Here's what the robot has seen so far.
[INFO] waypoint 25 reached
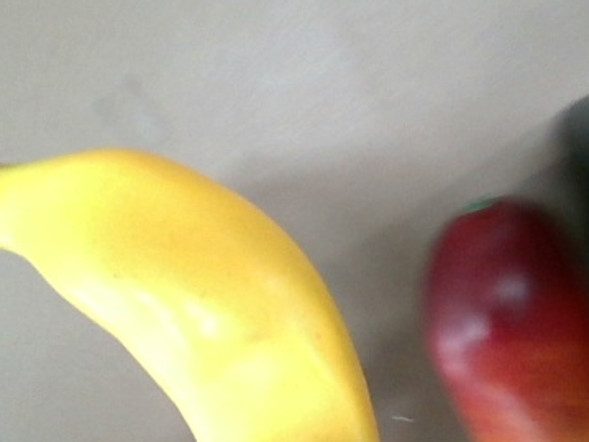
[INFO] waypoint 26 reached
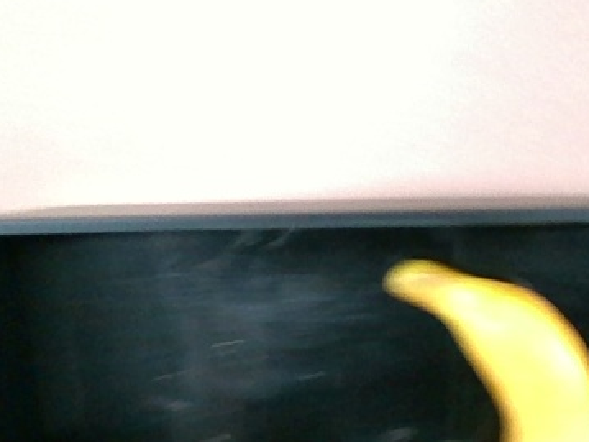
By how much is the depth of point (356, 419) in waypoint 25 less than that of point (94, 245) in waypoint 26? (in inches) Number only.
5.9
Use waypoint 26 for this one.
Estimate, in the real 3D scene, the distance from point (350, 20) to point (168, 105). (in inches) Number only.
3.0
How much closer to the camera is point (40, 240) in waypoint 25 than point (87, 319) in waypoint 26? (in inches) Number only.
5.8
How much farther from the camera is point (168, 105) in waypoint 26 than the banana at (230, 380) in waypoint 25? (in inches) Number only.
5.6
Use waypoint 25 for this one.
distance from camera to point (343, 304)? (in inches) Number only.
10.7
